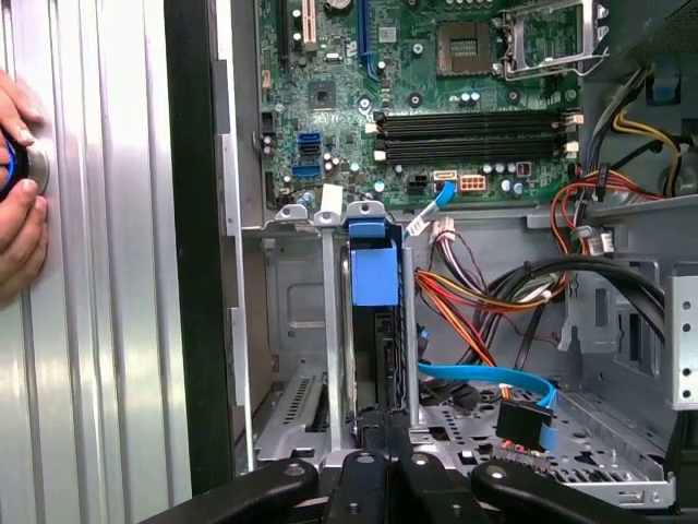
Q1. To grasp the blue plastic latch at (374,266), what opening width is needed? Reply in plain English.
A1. About 0.021 metres, judging by the image.

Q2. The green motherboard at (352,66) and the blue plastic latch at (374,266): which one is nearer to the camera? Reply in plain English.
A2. It looks like the blue plastic latch is nearer.

